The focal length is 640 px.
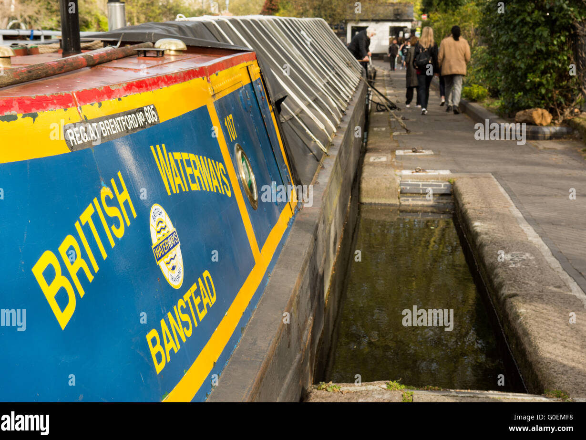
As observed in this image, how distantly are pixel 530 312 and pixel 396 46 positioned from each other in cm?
3382

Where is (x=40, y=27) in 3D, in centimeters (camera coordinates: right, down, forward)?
(-1149, -875, 2885)

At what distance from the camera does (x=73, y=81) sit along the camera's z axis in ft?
7.83

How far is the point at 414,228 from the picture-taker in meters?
8.11

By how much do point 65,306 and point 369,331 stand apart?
4.07 meters

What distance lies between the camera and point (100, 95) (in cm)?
205

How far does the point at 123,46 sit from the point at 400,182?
5.81 meters

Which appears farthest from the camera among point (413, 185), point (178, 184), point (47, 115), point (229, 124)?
point (413, 185)

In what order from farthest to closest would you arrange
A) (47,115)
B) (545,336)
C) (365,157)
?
(365,157) → (545,336) → (47,115)

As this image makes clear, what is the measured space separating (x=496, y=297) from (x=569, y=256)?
3.28ft

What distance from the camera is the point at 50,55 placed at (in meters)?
3.80

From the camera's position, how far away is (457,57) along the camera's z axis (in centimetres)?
1474

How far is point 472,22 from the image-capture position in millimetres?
21945

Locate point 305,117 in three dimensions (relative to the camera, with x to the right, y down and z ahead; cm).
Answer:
(13, -111, 691)

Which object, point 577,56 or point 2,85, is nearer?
point 2,85

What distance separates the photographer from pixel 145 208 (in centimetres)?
217

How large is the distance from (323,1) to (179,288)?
4085 cm

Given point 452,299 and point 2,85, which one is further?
point 452,299

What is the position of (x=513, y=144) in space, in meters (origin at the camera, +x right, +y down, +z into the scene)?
(3.97, -1.36, 11.52)

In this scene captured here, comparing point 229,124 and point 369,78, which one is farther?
point 369,78

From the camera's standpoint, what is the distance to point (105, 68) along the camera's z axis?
9.55ft

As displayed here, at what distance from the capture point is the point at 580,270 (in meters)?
5.40
